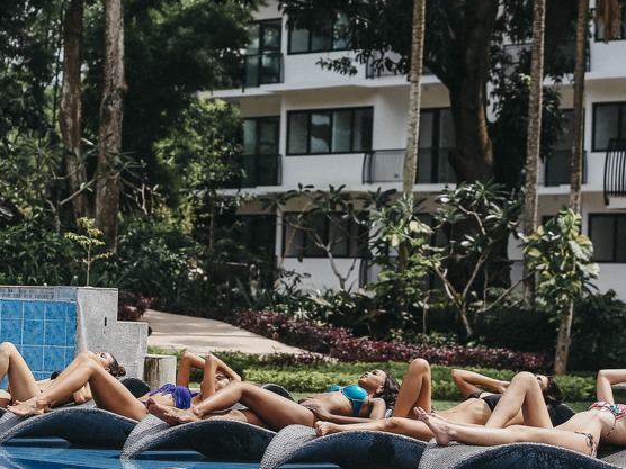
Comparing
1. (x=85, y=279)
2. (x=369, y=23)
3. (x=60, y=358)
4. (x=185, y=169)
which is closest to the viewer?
(x=60, y=358)

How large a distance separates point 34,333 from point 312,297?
13.9 metres

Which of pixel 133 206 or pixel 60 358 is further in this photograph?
pixel 133 206

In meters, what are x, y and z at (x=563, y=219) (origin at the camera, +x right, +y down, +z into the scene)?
(4.52, -0.26, 28.09)

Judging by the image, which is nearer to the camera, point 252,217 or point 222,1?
point 222,1

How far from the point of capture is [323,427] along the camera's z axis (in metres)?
10.5

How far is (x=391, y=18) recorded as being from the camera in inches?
1401

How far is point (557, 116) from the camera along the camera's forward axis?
127ft

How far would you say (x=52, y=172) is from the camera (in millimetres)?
29428

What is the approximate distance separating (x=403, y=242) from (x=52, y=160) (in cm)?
706

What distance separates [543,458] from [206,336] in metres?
17.3

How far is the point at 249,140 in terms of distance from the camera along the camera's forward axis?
4875cm

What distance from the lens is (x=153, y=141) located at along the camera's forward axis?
4228 centimetres

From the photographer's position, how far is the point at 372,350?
2656 cm

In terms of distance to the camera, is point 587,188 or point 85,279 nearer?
point 85,279

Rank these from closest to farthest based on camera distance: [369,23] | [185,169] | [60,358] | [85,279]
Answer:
1. [60,358]
2. [85,279]
3. [369,23]
4. [185,169]

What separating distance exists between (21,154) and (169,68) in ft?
43.6

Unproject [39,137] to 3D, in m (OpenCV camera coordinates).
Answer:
(-6.60, -2.34, 36.70)

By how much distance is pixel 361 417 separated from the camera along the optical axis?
11.5 m

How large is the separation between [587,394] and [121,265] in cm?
1055

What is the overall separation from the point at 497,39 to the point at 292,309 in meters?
10.6

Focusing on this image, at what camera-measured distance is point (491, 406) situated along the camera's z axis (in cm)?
1162

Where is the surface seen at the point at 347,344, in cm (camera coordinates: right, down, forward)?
(60, 193, 2685)
